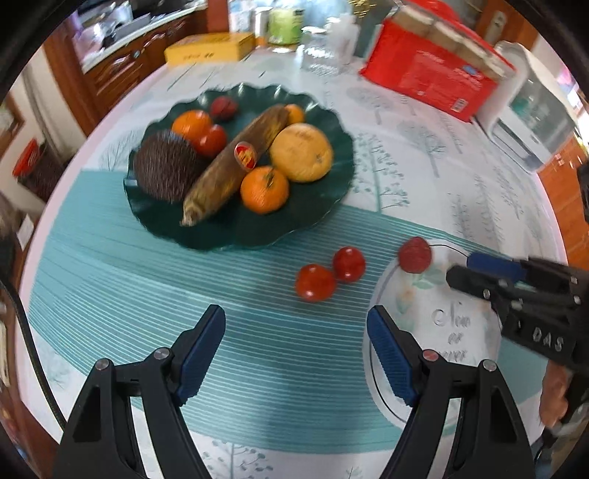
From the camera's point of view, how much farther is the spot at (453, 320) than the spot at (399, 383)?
11 cm
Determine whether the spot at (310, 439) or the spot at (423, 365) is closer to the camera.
the spot at (423, 365)
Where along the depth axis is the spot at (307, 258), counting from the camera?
19 cm
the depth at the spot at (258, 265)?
18 cm
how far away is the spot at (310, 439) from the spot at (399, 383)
12 cm
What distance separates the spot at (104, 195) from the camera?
19 cm
